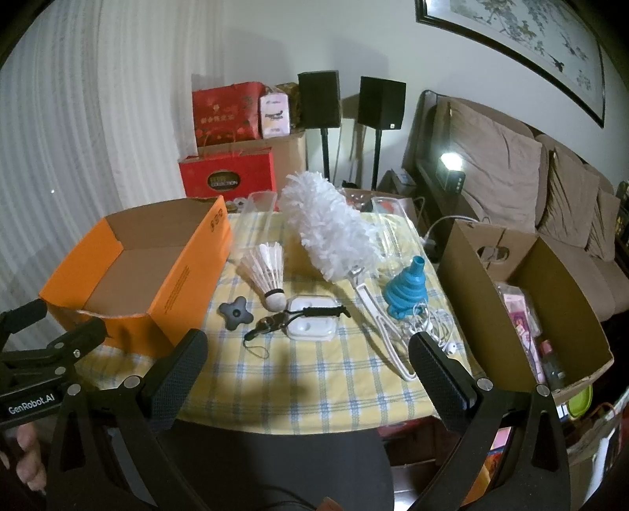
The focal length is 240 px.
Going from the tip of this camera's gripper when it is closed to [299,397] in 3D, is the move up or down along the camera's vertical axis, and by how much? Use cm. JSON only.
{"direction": "down", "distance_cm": 10.1}

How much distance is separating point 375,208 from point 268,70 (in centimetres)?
81.5

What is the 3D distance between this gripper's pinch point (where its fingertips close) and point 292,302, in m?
0.173

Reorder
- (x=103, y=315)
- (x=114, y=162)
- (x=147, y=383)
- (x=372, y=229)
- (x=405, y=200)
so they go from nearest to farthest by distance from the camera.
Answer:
(x=147, y=383)
(x=103, y=315)
(x=372, y=229)
(x=114, y=162)
(x=405, y=200)

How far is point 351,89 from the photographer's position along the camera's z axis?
899 millimetres

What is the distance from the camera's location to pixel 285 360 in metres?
0.250

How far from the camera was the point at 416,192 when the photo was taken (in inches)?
35.61

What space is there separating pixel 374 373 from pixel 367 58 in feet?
3.909

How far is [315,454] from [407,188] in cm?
95.7

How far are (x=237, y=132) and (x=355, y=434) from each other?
32.75 inches

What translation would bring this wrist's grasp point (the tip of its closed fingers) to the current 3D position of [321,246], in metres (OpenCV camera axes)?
(0.014, -0.053, 0.135)

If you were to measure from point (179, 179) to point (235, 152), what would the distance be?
0.199m

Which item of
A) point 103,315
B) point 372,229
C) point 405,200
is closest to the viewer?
point 103,315

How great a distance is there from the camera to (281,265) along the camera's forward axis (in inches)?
12.64

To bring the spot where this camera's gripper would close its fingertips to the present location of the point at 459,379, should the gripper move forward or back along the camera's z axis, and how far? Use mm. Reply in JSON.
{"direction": "back", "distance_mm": 66}

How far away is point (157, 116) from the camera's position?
1.511ft

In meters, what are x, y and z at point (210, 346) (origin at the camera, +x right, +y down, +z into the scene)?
(-0.118, 0.102, 0.263)

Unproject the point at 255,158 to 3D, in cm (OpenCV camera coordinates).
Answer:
(-15.9, -31.2, 67.8)

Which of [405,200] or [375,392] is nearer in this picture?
[375,392]

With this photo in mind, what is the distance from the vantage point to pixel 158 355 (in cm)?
22.8

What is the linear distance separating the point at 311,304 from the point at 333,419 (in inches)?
5.62

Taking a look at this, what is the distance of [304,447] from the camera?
19.8 centimetres

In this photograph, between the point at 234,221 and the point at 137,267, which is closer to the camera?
the point at 137,267

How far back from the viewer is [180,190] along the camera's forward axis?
62.5 cm

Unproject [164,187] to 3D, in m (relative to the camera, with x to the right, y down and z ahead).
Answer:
(-0.402, -0.206, 0.570)

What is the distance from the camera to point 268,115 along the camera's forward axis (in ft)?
2.337
